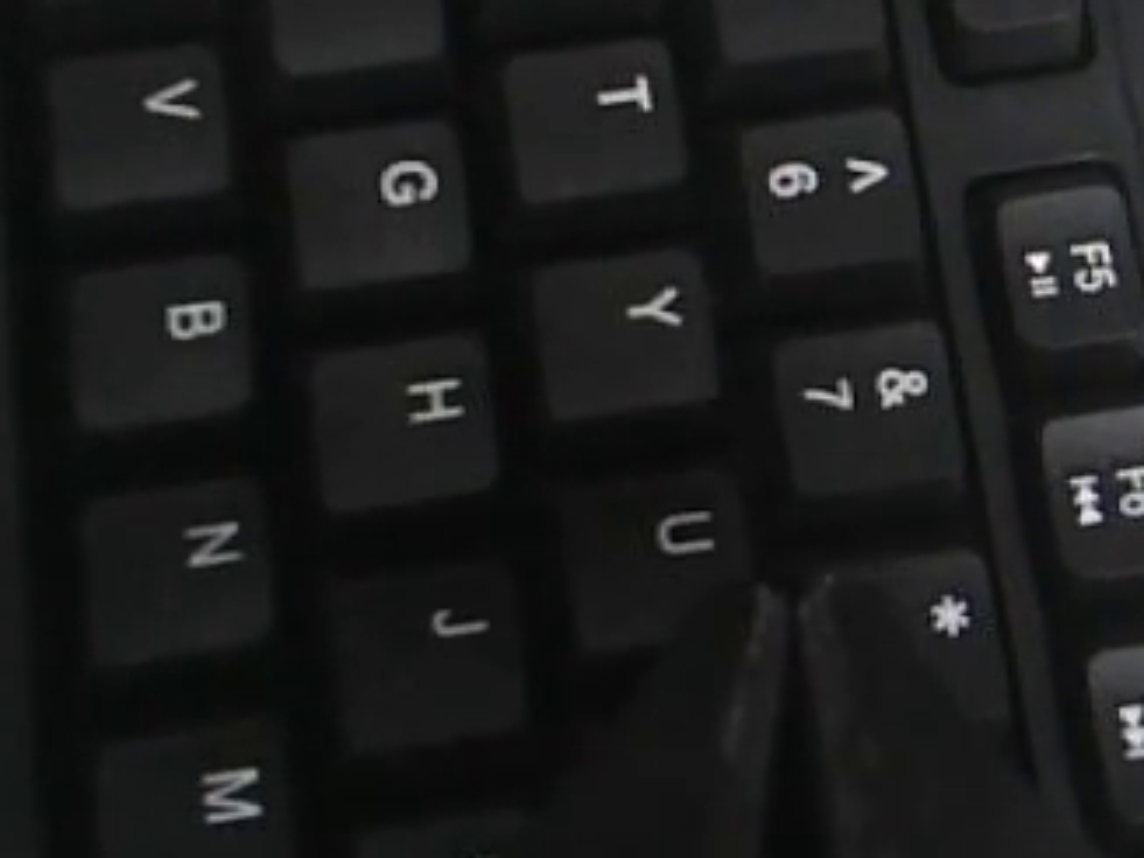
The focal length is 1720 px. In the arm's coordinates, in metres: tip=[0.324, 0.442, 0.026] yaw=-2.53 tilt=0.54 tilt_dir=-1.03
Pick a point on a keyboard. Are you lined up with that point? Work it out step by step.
Keyboard: at (502, 71)
Going straight down, the gripper lands at: (773, 777)
Error right in the image ≈ -0.024 m
Error up in the image ≈ 0.058 m
Image right, in the arm's axes = (cos(yaw), sin(yaw)) = (cos(-2.53), sin(-2.53)) = (-0.819, -0.574)
Image up, in the arm's axes = (-sin(yaw), cos(yaw)) = (0.574, -0.819)
Move = error right × image right + error up × image up = -0.024 × (-0.819, -0.574) + 0.058 × (0.574, -0.819) = (0.053, -0.034) m
Goal = tip + move = (0.324, 0.442) + (0.053, -0.034) = (0.377, 0.408) m
Length of the move = √(0.053² + (-0.034)²) = 0.063 m
Lined up (within 0.02 m)? 0.063 ≥ 0.02, so no
